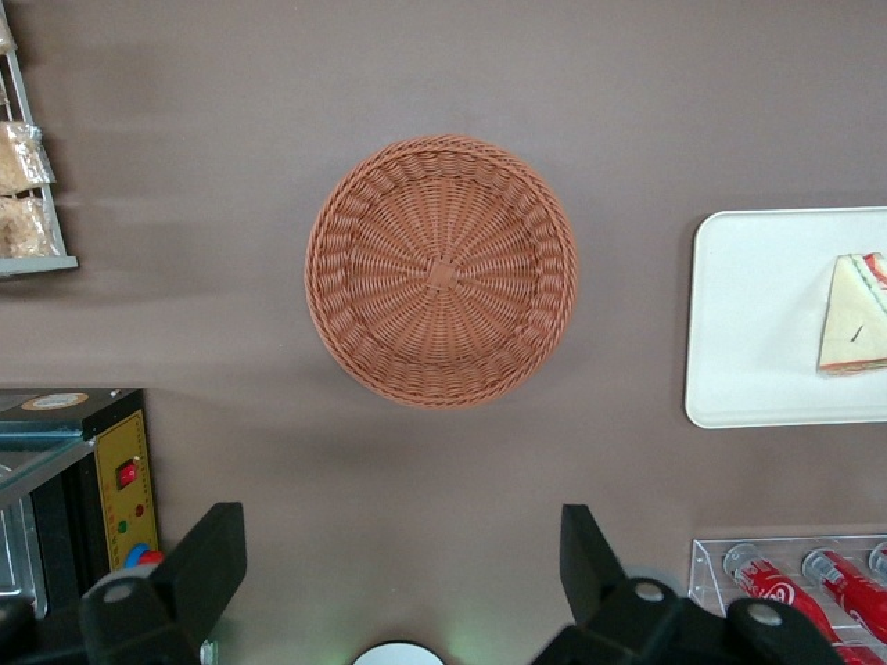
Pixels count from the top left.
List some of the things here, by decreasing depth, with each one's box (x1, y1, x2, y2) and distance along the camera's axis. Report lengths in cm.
- clear plastic bin: [689, 533, 887, 661], 71.6 cm
- red soda bottle: [723, 543, 884, 665], 65.5 cm
- white rectangular tray: [685, 208, 887, 428], 63.9 cm
- red soda bottle: [802, 549, 887, 643], 63.1 cm
- round wicker basket: [305, 136, 577, 409], 61.9 cm
- packaged bread: [0, 197, 61, 258], 57.3 cm

